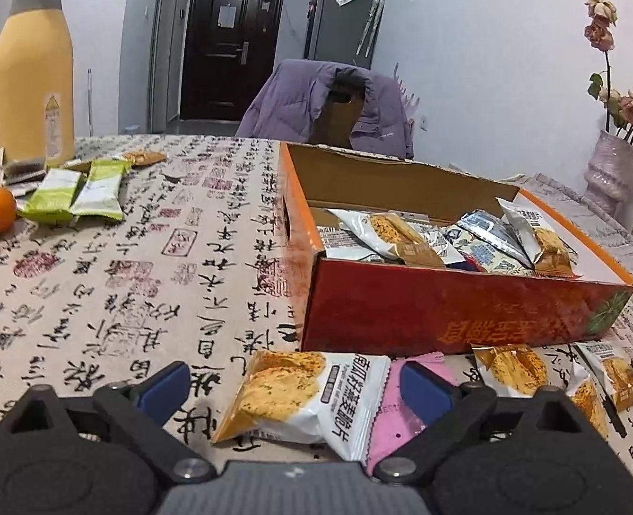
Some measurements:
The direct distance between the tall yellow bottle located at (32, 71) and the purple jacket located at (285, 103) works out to 34.8 in.
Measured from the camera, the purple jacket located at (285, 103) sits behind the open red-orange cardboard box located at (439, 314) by 35.8 in.
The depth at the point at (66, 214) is 10.3 in.
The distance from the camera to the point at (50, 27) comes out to 11.8 in.
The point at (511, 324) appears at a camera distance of 8.5 in.
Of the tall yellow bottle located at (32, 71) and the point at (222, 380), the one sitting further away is the tall yellow bottle located at (32, 71).
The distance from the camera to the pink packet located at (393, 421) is 5.8 in.
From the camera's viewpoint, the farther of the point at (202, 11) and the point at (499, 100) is the point at (202, 11).
